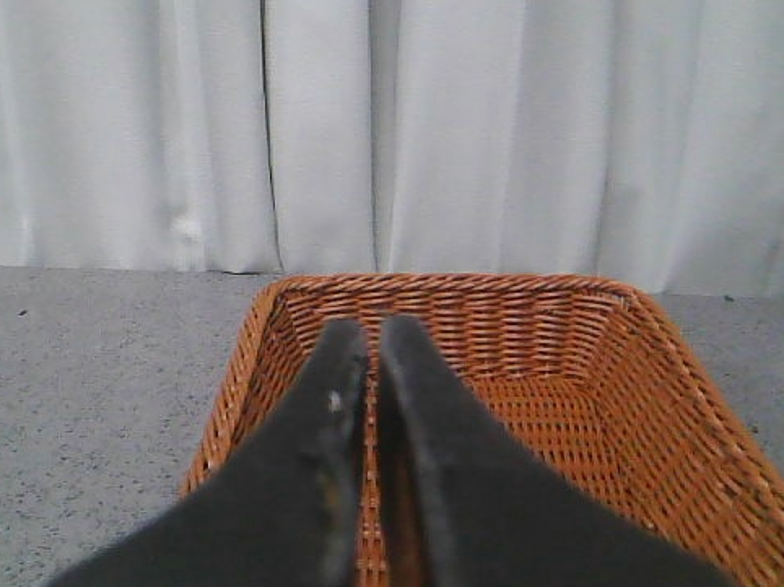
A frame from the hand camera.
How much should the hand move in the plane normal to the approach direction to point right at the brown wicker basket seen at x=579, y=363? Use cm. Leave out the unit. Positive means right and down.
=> +13.7, +21.0
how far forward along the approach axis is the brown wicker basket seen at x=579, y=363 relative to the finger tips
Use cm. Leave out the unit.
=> 33.5
